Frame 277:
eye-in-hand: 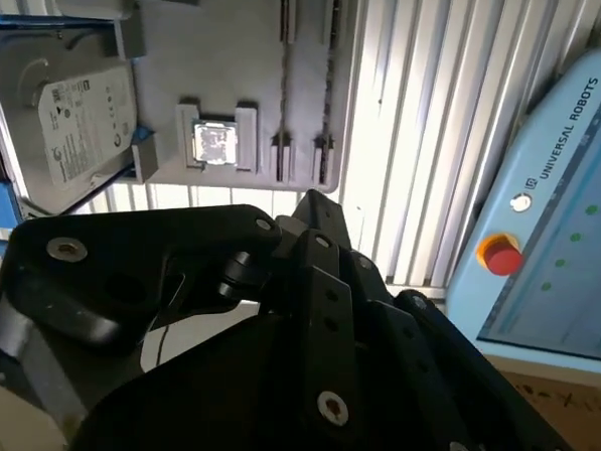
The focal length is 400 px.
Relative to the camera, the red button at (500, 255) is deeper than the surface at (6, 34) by 14.4 centimetres.
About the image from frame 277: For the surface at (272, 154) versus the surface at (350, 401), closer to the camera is the surface at (350, 401).
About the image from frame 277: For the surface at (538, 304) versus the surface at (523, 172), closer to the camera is the surface at (523, 172).
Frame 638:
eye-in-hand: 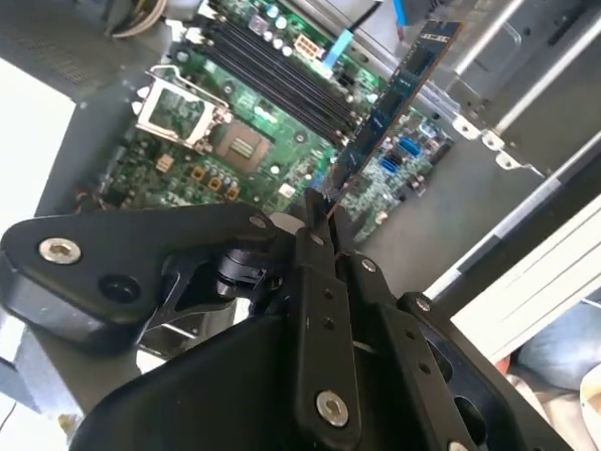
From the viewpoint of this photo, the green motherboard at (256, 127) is 35.8 centimetres away.
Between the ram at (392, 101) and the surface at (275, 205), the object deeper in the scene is the surface at (275, 205).
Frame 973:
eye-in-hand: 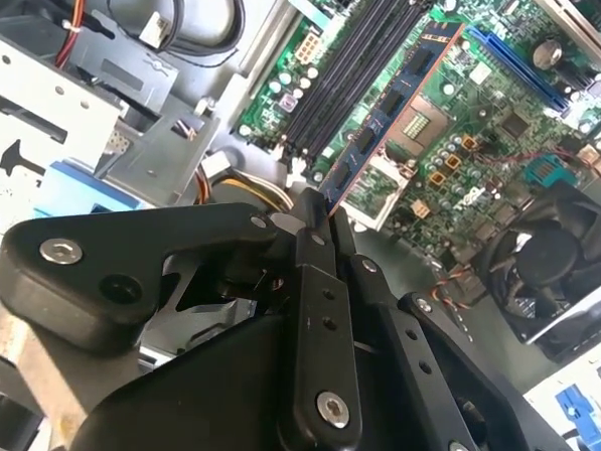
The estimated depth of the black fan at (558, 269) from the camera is 25.6 centimetres.
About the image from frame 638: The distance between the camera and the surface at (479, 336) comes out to 52.2 centimetres.
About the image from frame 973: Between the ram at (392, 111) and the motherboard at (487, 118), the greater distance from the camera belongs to the motherboard.
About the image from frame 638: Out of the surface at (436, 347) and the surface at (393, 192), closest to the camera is the surface at (436, 347).
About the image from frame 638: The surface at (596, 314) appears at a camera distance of 91.5 centimetres.
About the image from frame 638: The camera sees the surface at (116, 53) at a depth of 28.7 centimetres.
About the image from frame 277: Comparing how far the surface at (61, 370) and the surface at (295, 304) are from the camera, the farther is the surface at (295, 304).
